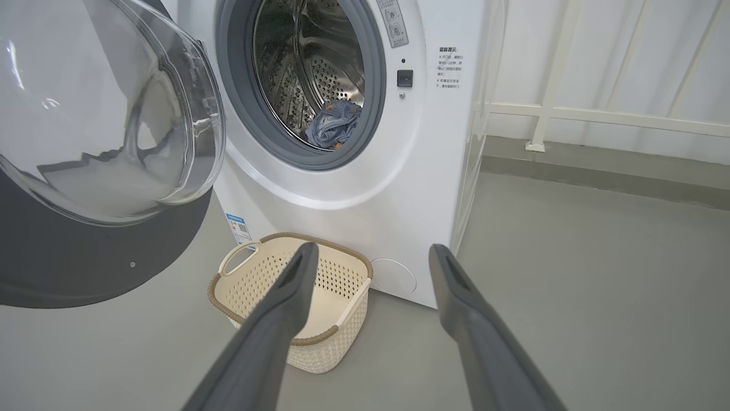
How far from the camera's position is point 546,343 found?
501 millimetres

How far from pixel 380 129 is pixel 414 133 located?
55mm

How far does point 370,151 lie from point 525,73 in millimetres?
805

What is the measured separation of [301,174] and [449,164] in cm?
28.6

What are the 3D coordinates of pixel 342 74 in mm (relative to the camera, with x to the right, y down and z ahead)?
(-54, -333, 718)

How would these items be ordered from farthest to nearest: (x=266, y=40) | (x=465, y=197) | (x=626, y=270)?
(x=626, y=270) > (x=266, y=40) > (x=465, y=197)

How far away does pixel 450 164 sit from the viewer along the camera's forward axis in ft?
1.266

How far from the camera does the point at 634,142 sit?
1000mm

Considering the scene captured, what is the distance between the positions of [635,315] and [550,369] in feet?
0.813

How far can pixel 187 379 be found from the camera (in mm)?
487

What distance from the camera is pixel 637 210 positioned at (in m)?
0.849

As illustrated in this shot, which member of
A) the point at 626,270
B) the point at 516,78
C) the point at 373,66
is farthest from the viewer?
the point at 516,78

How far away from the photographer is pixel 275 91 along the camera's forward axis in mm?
603

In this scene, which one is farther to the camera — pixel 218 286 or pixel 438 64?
pixel 218 286

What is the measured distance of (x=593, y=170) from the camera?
37.55 inches

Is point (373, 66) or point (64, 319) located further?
point (64, 319)

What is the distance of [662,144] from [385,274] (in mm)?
1184

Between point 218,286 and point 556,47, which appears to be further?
point 556,47

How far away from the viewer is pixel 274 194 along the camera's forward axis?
0.581m

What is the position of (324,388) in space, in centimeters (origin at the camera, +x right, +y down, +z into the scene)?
(-6.6, 30.9, 46.1)

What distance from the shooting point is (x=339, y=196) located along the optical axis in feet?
1.729

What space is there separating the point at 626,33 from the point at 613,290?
2.606ft

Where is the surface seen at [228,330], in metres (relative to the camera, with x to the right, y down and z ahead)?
(-0.279, 0.262, 0.571)
